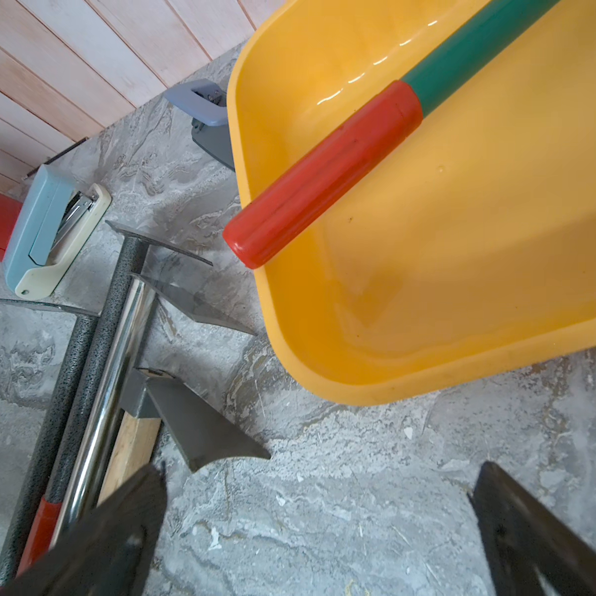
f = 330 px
To land the fingertips on the green shaft at (486, 34), translate the gripper 8.1 cm to the right, 12.2 cm up and 13.8 cm forward.
Measured along the approach axis, the fingertips are short of the red handle at (347, 154) by 10.6 cm.
In this camera frame, the fingers aim at the red handle at (347, 154) once they move up.
